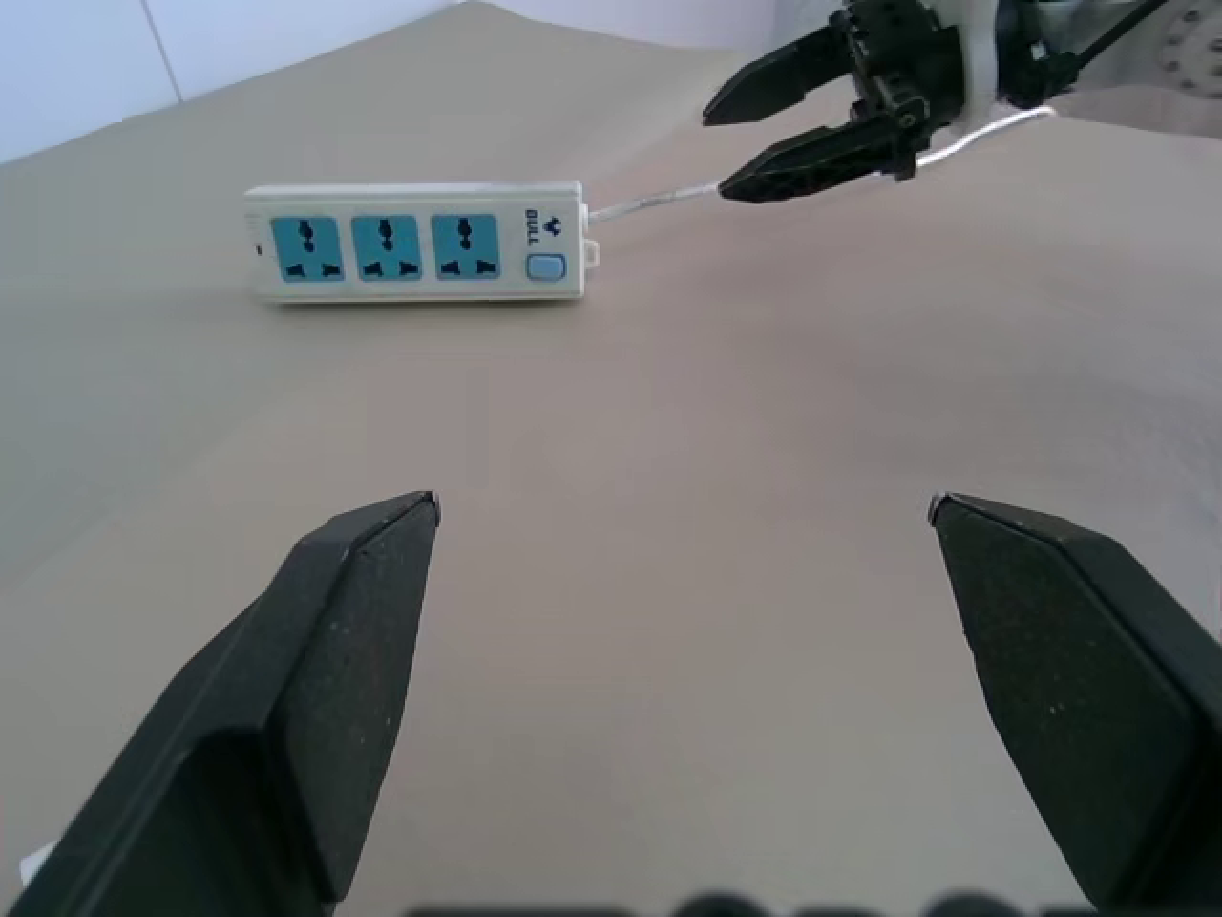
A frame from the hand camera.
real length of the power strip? 16.6 centimetres
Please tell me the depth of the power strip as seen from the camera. 37.2 centimetres
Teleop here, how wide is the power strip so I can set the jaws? 5.6 centimetres
